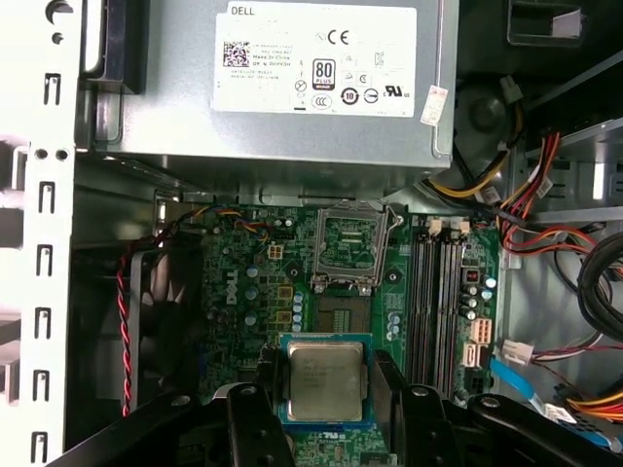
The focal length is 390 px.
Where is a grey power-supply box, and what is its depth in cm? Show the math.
Location: (293, 88)
Endpoints: (98, 98), (453, 98)
Apparent span = 453 - 98 = 355 px
Physical span ~ 13.6 cm
Depth = focal length * physical span / apparent span = 390 * 13.6 / 355 = 14.9 cm
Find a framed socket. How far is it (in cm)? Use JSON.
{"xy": [350, 248], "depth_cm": 29.2}
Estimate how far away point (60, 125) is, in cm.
13.3
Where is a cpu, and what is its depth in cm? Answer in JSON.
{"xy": [323, 384], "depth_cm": 15.4}
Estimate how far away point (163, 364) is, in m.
0.18
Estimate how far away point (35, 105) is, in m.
0.13
